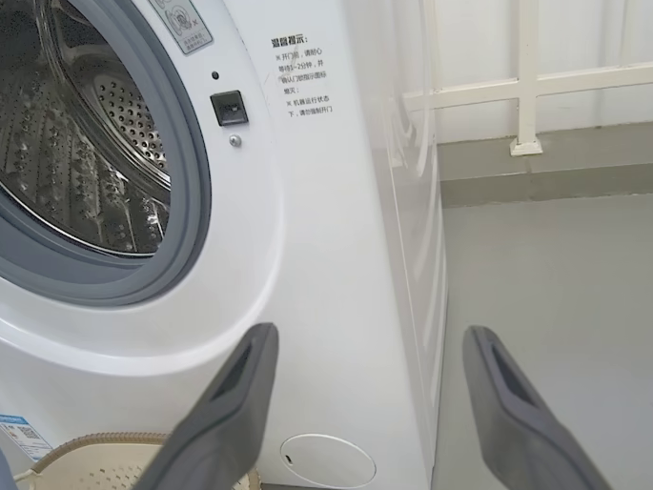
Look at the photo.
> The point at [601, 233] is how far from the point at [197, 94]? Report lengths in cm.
around 83.7 centimeters
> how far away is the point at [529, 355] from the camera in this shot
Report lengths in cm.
around 66.1 centimeters
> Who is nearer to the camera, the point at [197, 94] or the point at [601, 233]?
the point at [197, 94]
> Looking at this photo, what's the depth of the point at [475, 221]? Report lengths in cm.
around 102.2 centimeters
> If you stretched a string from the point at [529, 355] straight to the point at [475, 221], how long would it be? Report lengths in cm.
around 41.9 centimeters
